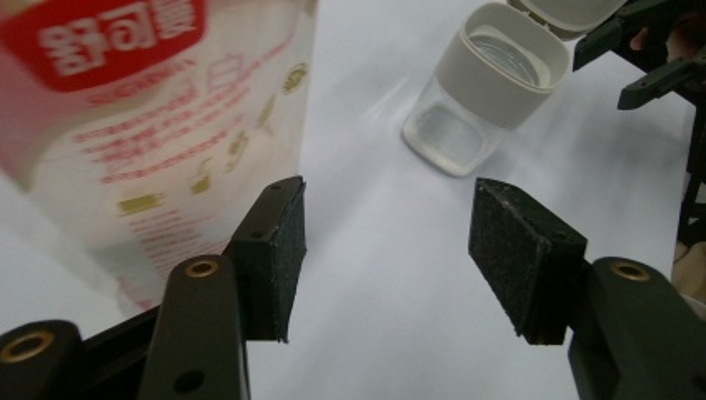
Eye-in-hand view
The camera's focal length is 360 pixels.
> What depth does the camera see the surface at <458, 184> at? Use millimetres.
300
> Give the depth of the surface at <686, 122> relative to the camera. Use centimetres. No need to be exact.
43
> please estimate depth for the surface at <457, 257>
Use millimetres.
267
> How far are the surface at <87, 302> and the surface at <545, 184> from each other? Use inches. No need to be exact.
14
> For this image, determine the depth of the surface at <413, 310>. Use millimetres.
239
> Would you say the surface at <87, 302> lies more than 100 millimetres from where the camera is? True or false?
True.
